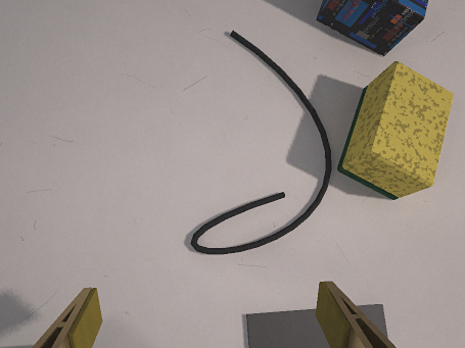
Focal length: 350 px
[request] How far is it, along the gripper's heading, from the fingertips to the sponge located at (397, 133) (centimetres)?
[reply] 13.6
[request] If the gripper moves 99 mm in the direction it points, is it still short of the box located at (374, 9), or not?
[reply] Yep
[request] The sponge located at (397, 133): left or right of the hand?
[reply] right
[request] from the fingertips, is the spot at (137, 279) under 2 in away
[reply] Nope
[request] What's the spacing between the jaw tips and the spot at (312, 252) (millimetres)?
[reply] 141
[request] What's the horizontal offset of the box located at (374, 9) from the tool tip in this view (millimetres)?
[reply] 139 to the right
